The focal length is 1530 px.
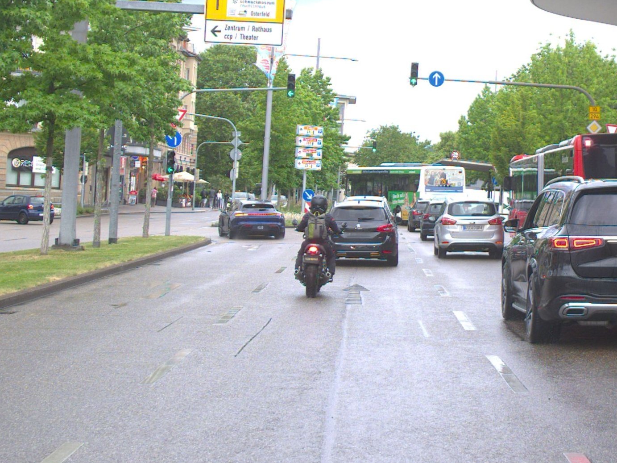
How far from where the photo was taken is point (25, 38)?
110 feet

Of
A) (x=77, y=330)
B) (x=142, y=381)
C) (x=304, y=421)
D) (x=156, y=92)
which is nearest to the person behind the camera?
(x=304, y=421)

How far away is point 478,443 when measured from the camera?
9789 millimetres

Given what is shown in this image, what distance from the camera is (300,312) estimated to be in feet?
67.0

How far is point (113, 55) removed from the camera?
33.7 m

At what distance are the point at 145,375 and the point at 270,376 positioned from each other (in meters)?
1.09

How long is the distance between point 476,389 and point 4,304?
872cm

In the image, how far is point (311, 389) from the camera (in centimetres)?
1256

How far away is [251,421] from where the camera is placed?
415 inches

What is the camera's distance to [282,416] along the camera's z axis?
10905 mm

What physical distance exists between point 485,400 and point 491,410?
0.60 meters

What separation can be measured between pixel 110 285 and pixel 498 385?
13335 millimetres

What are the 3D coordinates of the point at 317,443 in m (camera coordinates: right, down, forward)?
(0.06, 1.33, 9.70)

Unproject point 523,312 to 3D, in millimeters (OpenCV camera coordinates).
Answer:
(2712, 1016, 19176)

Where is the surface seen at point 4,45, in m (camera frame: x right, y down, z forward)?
(-5.55, -3.38, 28.04)

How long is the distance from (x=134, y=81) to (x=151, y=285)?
9.78 m

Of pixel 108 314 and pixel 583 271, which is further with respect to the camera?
pixel 108 314

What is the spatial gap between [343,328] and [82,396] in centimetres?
691

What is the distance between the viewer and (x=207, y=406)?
1148 cm

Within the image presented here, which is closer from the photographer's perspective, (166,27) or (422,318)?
(422,318)

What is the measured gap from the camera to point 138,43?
3977 cm

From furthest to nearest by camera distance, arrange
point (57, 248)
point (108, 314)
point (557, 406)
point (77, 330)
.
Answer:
point (57, 248) > point (108, 314) > point (77, 330) > point (557, 406)
